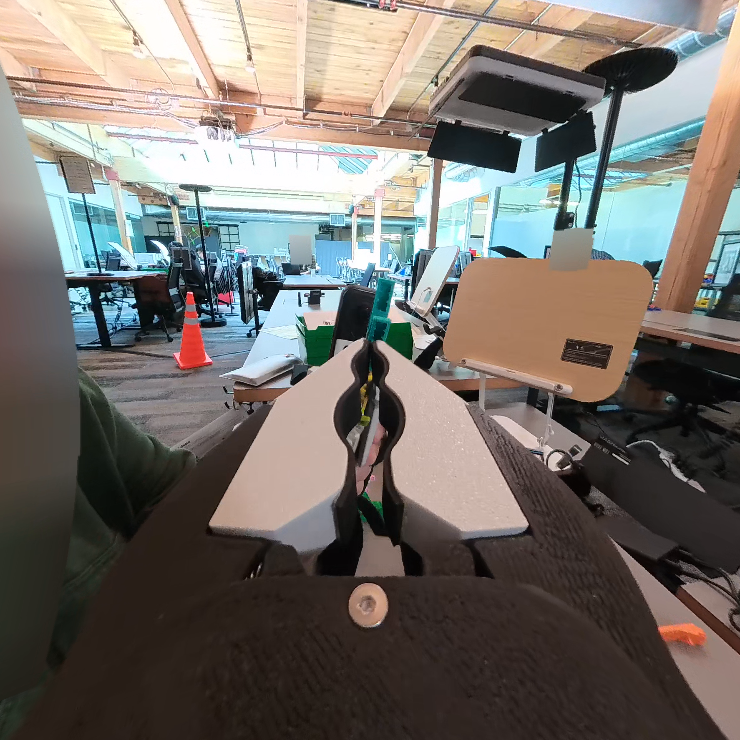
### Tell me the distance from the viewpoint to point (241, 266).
Around 1.709 meters.

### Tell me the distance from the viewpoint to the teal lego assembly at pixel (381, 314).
Around 0.158 meters.

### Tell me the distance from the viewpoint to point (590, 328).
Around 0.565 meters.

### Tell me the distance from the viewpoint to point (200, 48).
Around 4.118 meters.

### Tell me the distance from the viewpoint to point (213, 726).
Around 0.039 meters.

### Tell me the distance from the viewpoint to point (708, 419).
Around 2.008 meters.

